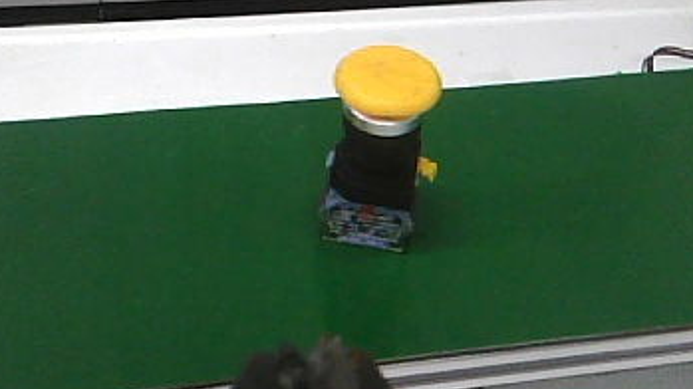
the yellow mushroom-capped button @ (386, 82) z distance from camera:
33.2 cm
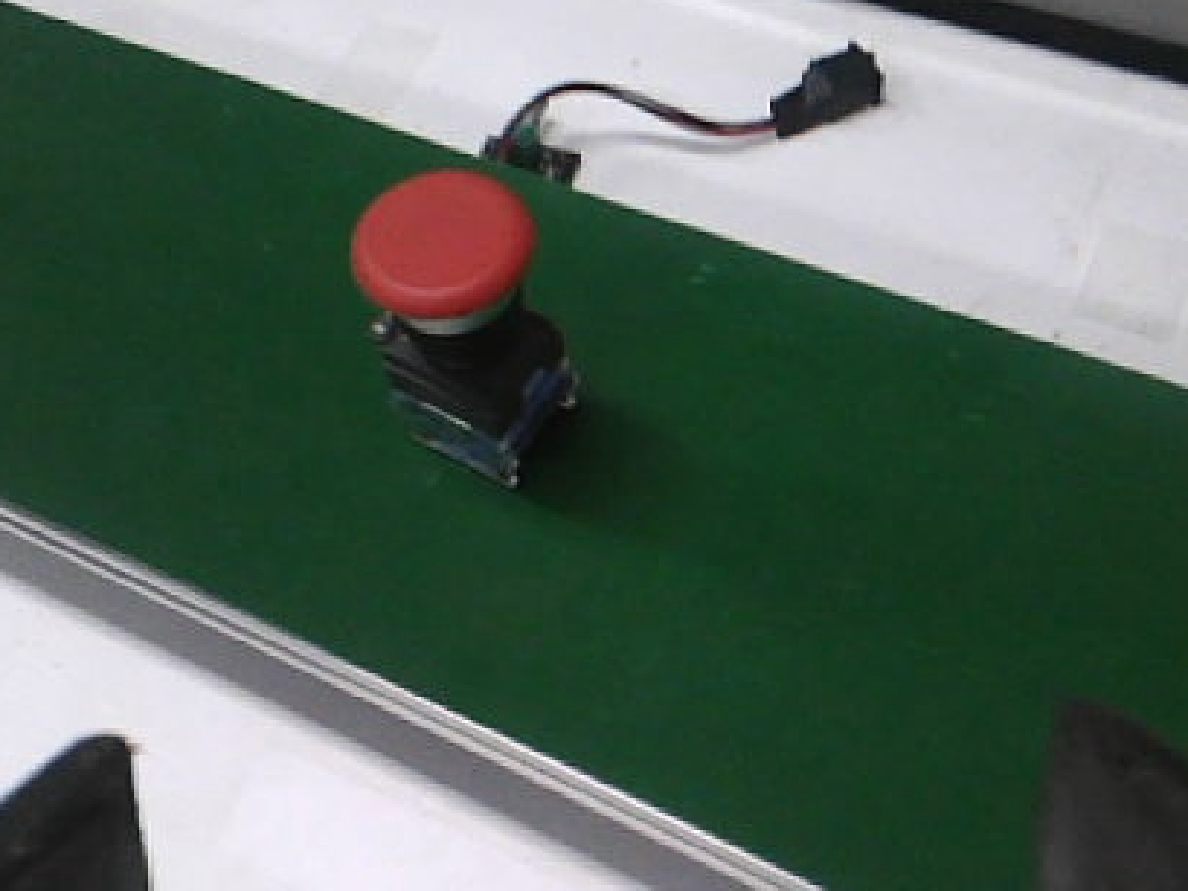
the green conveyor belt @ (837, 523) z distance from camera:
33.2 cm
